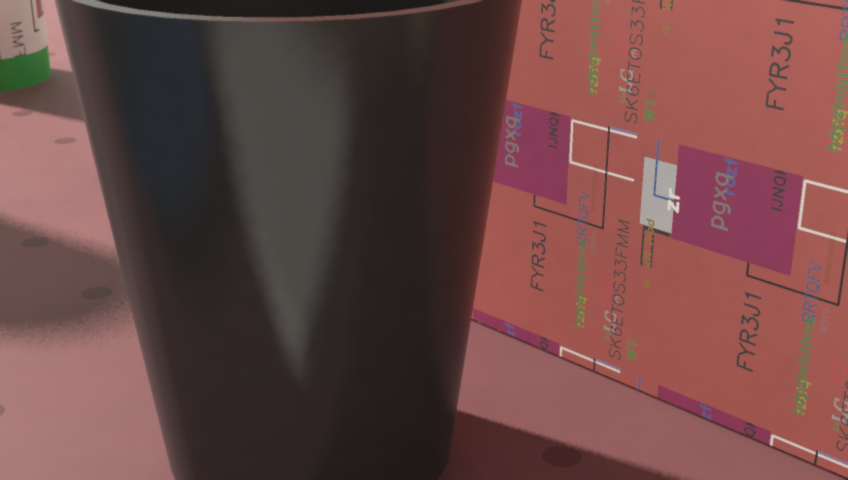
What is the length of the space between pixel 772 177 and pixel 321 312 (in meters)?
0.10

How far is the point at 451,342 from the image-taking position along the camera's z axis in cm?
24.6

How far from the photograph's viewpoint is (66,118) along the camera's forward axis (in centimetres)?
51.8

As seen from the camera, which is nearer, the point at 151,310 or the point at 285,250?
the point at 285,250

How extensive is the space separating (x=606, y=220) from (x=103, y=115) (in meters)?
0.13

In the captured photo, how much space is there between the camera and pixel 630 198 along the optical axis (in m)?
0.29

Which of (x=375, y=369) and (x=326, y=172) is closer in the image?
(x=326, y=172)

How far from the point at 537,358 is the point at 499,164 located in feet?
0.17

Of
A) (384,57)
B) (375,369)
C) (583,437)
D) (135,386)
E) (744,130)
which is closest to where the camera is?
(384,57)

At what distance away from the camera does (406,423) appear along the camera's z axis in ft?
0.80

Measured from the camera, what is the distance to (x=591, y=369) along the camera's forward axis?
0.31 meters

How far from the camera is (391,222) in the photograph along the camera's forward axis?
21.8 centimetres

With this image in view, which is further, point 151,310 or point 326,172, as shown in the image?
point 151,310

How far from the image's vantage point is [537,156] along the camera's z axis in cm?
30.3

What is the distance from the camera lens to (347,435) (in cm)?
23.8

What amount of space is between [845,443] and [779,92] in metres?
0.08

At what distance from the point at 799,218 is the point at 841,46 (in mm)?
38

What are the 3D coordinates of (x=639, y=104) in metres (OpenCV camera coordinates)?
(0.049, -0.031, 0.277)

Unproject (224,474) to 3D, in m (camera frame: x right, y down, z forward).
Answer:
(-0.040, 0.047, 0.245)

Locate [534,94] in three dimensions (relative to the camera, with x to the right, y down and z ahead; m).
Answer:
(0.027, -0.036, 0.298)

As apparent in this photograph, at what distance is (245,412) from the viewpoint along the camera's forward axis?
23.4 cm

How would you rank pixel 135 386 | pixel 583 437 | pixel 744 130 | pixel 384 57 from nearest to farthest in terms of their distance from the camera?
pixel 384 57, pixel 744 130, pixel 583 437, pixel 135 386

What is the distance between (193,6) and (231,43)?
0.259 ft
